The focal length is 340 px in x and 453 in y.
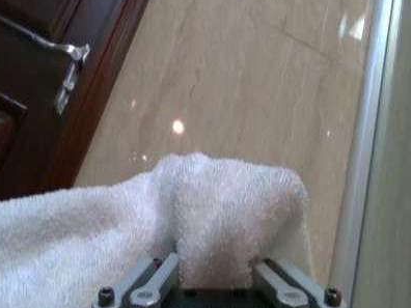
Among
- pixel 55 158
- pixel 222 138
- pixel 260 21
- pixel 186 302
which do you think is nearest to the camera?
pixel 186 302

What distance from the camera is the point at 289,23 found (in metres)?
0.818

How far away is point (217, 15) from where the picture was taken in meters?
0.787

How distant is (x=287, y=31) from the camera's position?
2.661 feet

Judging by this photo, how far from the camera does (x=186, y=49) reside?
749 mm

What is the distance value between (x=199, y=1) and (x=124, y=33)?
0.194m

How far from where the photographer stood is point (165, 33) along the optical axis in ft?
2.460

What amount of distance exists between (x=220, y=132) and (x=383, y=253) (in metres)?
0.374

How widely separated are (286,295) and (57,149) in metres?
0.589

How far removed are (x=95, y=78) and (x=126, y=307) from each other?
60.0 centimetres

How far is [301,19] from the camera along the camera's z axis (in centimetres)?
82.8

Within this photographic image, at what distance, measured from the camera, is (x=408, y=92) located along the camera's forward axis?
785 mm

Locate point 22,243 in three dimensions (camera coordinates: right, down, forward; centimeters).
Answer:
(-11.1, 4.1, 19.8)

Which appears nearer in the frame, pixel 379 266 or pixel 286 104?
pixel 379 266

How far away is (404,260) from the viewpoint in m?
0.708

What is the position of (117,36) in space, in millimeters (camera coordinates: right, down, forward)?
(-189, -192, 707)

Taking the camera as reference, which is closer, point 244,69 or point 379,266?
point 379,266
